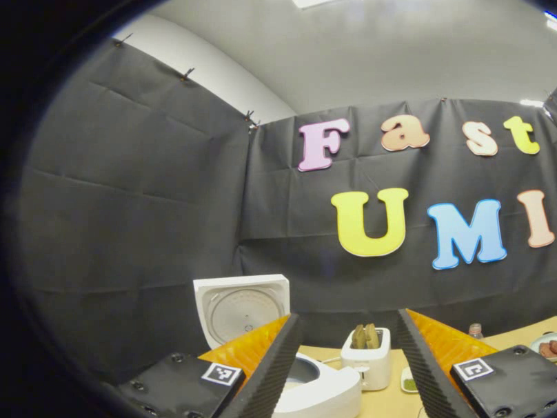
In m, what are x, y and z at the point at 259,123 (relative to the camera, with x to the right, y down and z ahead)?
(-0.174, -0.695, 1.504)

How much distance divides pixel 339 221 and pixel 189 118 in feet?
3.096

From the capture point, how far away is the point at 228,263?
108.0 cm

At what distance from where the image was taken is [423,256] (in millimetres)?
713

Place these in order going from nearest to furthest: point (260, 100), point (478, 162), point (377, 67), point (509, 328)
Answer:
point (509, 328) → point (478, 162) → point (377, 67) → point (260, 100)

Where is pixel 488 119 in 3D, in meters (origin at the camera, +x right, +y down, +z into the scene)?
(1.086, -0.609, 0.692)

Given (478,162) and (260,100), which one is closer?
(478,162)

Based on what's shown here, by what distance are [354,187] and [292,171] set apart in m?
0.353

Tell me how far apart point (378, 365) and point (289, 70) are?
3.296m

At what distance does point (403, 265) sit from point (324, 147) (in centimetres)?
76.7

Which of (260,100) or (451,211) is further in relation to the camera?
(260,100)

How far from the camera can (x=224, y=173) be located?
117.4 centimetres

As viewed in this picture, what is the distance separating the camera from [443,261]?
0.664m

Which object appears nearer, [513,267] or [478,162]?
[513,267]

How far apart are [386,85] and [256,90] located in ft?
5.749

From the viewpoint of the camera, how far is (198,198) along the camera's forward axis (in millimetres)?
1013

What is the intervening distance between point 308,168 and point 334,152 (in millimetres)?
162

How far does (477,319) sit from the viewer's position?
0.499 m

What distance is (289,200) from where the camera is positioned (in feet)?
3.564

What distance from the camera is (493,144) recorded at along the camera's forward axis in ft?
2.137

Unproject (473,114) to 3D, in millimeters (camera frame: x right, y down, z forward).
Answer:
(1017, -641, 748)

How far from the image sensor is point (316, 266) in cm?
91.5

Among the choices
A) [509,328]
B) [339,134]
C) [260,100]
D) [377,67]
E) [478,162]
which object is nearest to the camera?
[509,328]
